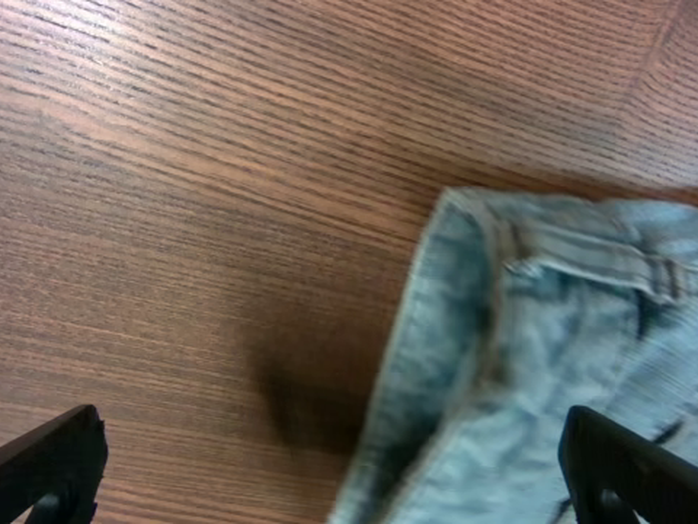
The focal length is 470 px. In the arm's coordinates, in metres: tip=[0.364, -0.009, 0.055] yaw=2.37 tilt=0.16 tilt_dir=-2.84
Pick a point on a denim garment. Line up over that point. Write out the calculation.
Denim garment: at (676, 315)
Going straight down, the gripper lands at: (320, 299)
Error right in the image ≈ 0.117 m
Error up in the image ≈ -0.002 m
Image right, in the arm's axes = (cos(yaw), sin(yaw)) = (cos(2.37), sin(2.37)) = (-0.717, 0.697)
Image up, in the arm's axes = (-sin(yaw), cos(yaw)) = (-0.697, -0.717)
Move = error right × image right + error up × image up = 0.117 × (-0.717, 0.697) + (-0.002) × (-0.697, -0.717) = (-0.082, 0.083) m
New position = tip + move = (0.364, -0.009) + (-0.082, 0.083) = (0.282, 0.074) m
Length of the move = √((-0.082)² + 0.083²) = 0.117 m
Already lined up (within 0.02 m)? 0.117 ≥ 0.02, so no
